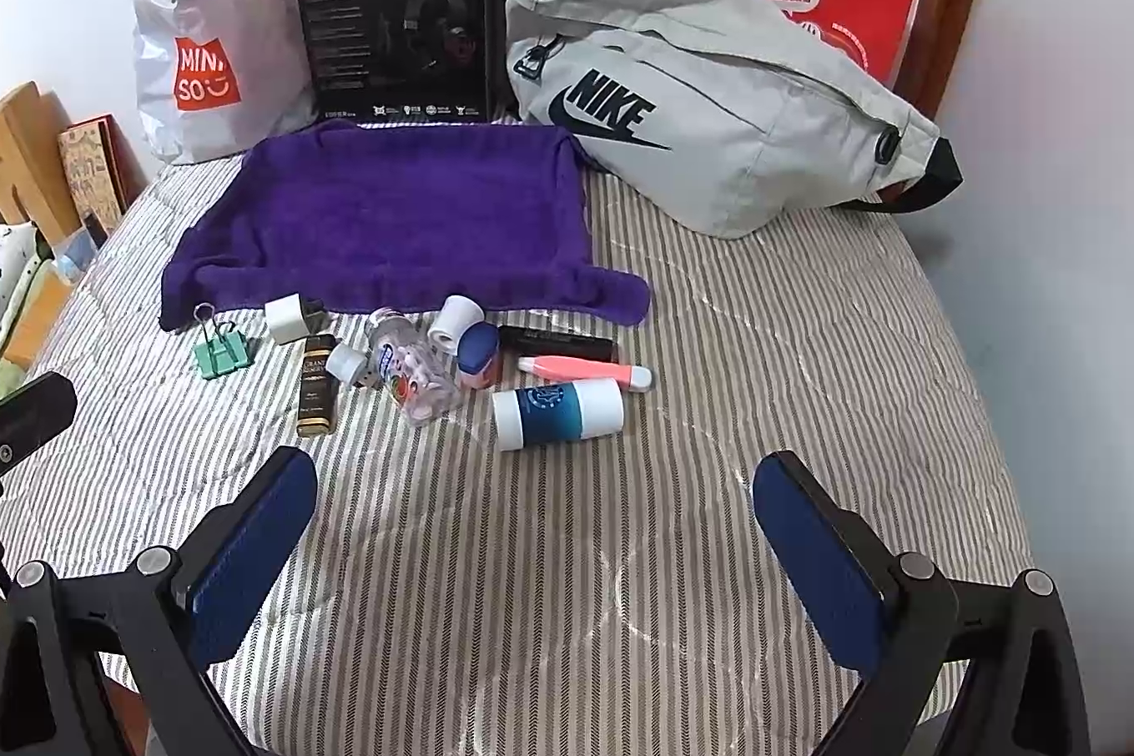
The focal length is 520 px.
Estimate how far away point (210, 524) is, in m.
0.073
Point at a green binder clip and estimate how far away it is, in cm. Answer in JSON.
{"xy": [221, 353], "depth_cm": 33.0}
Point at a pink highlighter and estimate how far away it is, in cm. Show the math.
Location: (555, 368)
Edges: (517, 362), (652, 380)
Size in the image = sqrt((652 - 517)^2 + (380 - 362)^2) = 136 px
Real size ≈ 9.0 cm
Distance = focal length * real size / size in the image = 520 * 9.0 / 136 = 34.4 cm
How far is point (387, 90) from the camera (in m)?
0.530
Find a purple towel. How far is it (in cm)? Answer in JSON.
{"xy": [350, 217], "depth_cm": 44.1}
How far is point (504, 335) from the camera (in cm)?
34.8
